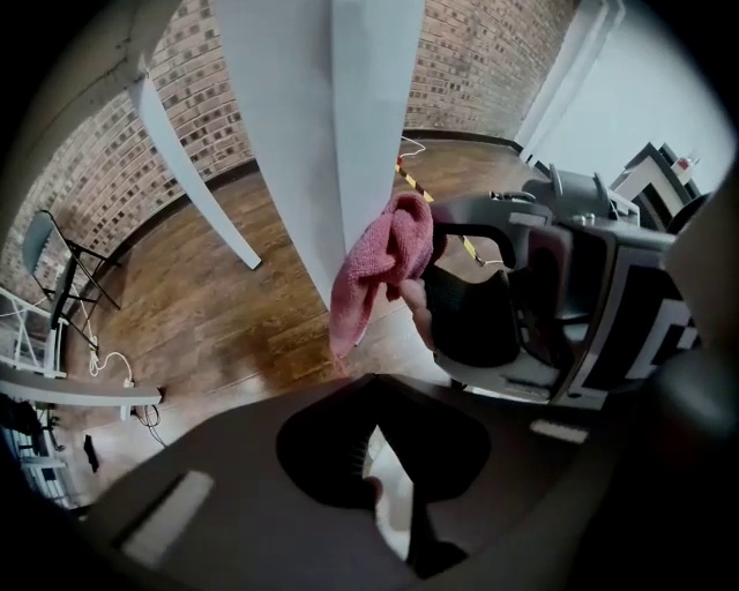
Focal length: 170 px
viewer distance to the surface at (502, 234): 10.2 cm
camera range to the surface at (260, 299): 58.0 cm
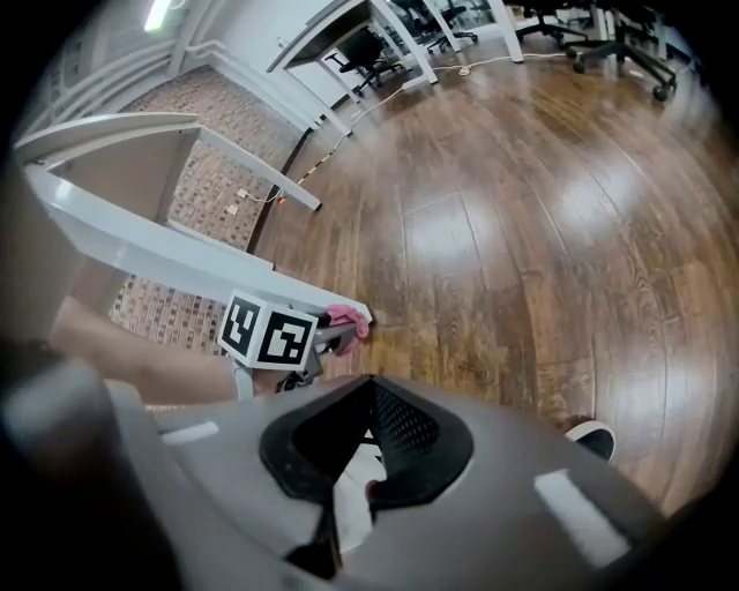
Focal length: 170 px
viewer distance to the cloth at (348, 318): 30.6 cm
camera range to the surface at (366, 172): 68.9 cm
